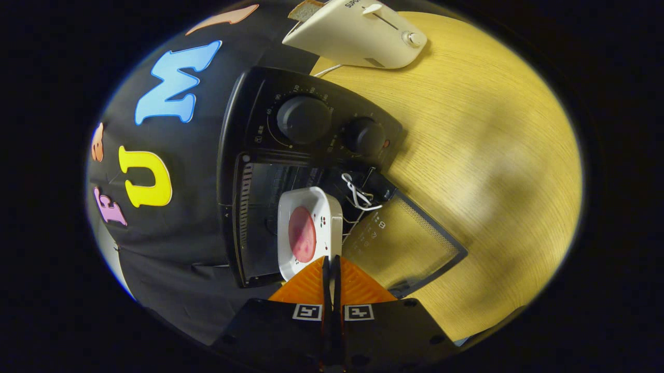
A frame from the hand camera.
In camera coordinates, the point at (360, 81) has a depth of 24.7 cm.
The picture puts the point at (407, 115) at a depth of 18.2 cm.
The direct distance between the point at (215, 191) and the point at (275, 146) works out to 59.5 cm.
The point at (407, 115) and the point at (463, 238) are 18.0 cm apart.
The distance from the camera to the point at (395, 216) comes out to 19.2 cm.
